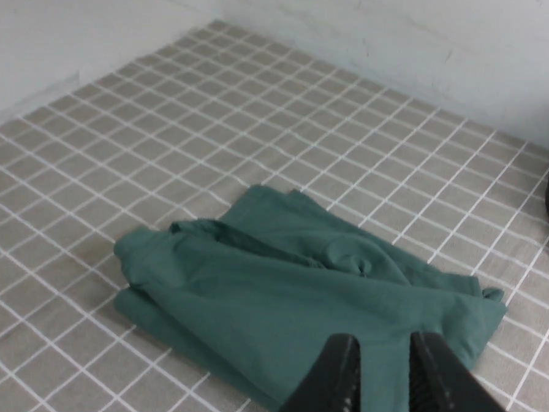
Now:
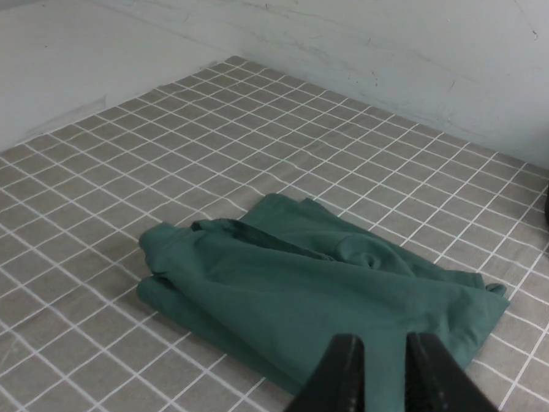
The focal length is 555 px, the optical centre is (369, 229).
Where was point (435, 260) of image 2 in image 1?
[429, 259]
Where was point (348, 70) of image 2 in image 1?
[337, 38]
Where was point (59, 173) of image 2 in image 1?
[32, 164]
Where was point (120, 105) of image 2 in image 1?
[95, 82]
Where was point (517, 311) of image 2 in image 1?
[515, 316]
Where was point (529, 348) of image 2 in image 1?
[527, 358]
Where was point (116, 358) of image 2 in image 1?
[95, 379]
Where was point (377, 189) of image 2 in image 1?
[369, 177]
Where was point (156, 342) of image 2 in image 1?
[137, 360]
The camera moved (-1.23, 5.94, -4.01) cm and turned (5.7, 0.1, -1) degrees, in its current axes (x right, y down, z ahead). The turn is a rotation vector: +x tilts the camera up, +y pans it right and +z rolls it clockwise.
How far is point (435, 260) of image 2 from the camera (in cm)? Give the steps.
Match in image 1: (429, 259)
Lens distortion: small
With the camera's turn undone = (429, 259) rotated by (-5.7, -0.1, 1) degrees = (428, 316)
Parallax in y = 316 - 260 = 56 px
Pixels from centre = 316 - 229 = 87 px
Depth = (focal length × move down - pixels from centre × move ahead) / parallax = (555 × 5.94 - 87 × (-4.01)) / 56 = (3296.7 - (-348.87)) / 56 = 3645.57 / 56 = 65.1 cm
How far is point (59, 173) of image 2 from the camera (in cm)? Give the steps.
Match in image 1: (32, 164)
Lens distortion: small
With the camera's turn undone = (32, 164) rotated by (-5.7, -0.1, 1) degrees = (34, 214)
Parallax in y = 214 - 173 = 41 px
Pixels from centre = 214 - 229 = -15 px
Depth = (focal length × move down - pixels from centre × move ahead) / parallax = (555 × 5.94 - (-15) × (-4.01)) / 41 = (3296.7 - 60.15) / 41 = 3236.55 / 41 = 78.9 cm
